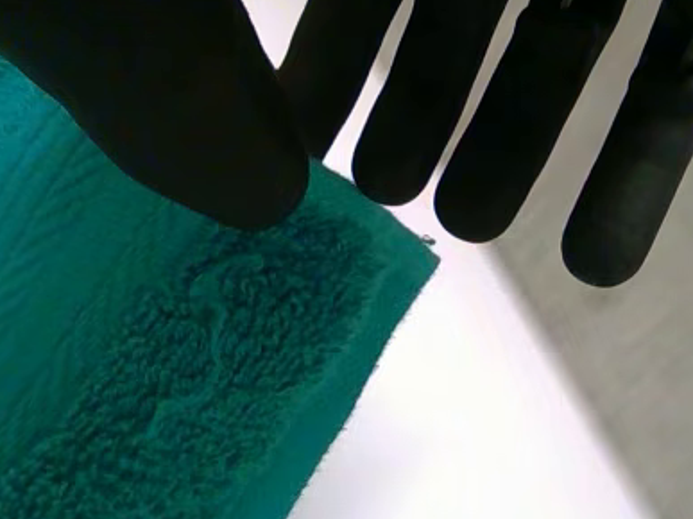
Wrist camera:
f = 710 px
depth from camera for the spot at (505, 407)
Answer in cm. No need to be exact. Number only.
Answer: 54
Depth to the spot at (487, 335), please. Answer in cm. No need to be exact. Number only.
Answer: 59
I want to know how far the spot at (654, 494) is from the camera. Answer in cm. No need to be exact. Number only.
Answer: 61
In this picture, how far from the camera is the spot at (627, 512) (cm)? No need to be exact. Number only.
Answer: 59
Estimate the real-world distance between the spot at (573, 423) and the spot at (487, 335). Answer in cm. No need to be exact. Number only.
Answer: 12
What depth would a depth sensor at the camera report for the spot at (573, 423) (cm)? No need to be exact. Number only.
Answer: 62
